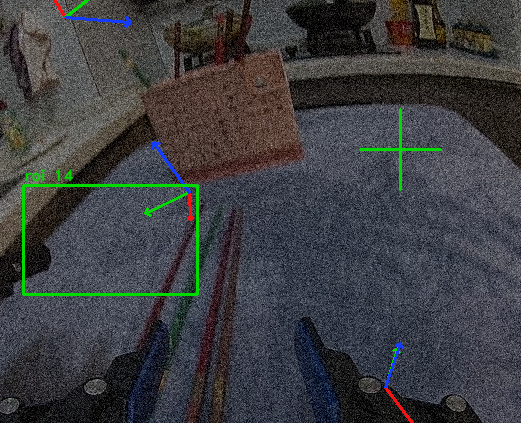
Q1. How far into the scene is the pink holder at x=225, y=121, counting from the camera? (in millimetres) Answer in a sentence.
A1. I'd say 370 mm.

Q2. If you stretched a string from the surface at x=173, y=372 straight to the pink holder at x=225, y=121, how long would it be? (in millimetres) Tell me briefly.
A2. Best guess: 290 mm.

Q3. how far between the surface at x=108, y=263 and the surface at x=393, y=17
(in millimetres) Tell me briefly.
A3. roughly 1398 mm

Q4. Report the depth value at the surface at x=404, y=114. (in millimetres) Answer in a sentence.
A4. The depth is 486 mm.

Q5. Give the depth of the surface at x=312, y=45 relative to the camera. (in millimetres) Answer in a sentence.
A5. That's 975 mm.

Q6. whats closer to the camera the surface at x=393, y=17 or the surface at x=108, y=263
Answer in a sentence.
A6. That would be the surface at x=108, y=263.

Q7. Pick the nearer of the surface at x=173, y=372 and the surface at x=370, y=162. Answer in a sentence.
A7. The surface at x=173, y=372 is in front.

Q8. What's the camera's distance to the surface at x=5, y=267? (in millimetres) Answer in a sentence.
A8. I'd estimate 104 mm.

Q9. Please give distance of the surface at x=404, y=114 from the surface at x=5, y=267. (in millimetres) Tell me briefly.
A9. 570 mm

